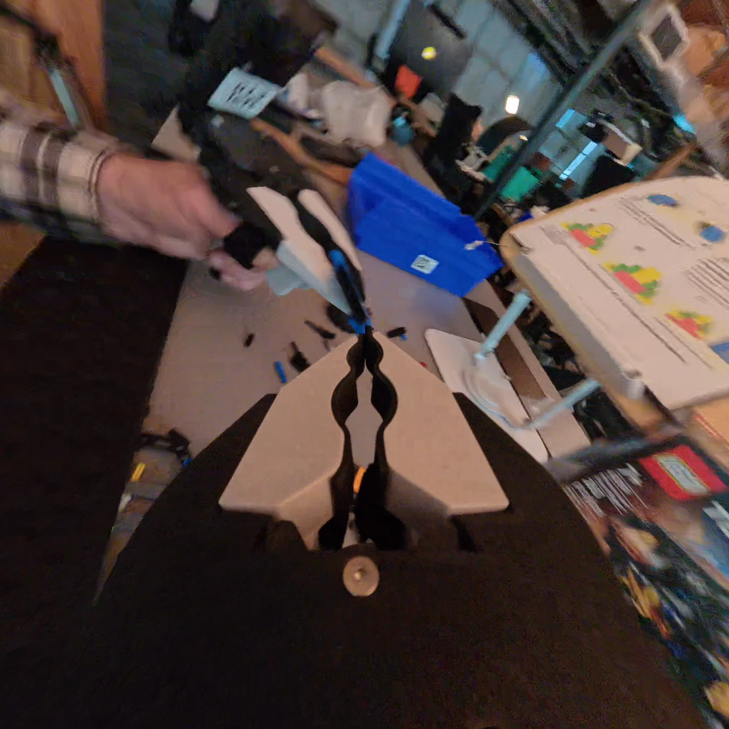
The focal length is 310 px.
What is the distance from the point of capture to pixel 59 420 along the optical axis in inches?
6.89

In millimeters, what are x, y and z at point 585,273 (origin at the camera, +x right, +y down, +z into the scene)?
(261, -107, 362)

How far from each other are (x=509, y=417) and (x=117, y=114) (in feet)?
7.860

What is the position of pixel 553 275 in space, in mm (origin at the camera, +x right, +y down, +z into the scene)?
(222, -105, 359)

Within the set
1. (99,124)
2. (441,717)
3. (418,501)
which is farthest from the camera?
(99,124)

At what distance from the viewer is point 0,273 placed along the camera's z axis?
596mm

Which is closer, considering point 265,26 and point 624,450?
point 265,26

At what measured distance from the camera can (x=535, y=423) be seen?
0.420 metres

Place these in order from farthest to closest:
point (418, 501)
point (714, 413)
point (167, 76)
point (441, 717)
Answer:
point (167, 76)
point (714, 413)
point (418, 501)
point (441, 717)

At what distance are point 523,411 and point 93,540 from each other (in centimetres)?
52.0

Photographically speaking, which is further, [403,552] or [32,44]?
[32,44]

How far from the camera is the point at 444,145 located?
2424 millimetres

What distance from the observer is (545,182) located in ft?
8.609

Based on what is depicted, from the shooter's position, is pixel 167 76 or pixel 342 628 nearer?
pixel 342 628

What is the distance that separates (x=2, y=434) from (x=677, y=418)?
442mm

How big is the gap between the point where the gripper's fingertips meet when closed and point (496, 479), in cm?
9.7

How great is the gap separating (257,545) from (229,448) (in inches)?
1.04

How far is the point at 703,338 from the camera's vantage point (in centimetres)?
29.1

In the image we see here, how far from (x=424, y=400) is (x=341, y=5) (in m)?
7.137

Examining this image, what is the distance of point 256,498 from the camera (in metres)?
0.065

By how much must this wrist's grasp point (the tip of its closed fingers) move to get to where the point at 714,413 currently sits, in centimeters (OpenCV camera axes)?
(30.2, 5.7, 11.2)

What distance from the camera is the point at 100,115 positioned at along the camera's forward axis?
527mm

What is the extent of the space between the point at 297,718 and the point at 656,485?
286 mm

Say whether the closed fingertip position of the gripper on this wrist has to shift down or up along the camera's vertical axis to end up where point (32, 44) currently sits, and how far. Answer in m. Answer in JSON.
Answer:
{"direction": "up", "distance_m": 0.409}

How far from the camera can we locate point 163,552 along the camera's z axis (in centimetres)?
5.6

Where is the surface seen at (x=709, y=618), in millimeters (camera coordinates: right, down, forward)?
(235, 173, 208)

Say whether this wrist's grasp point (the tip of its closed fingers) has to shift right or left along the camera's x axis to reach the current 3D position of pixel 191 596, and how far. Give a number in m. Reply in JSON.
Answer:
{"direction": "left", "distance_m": 0.027}
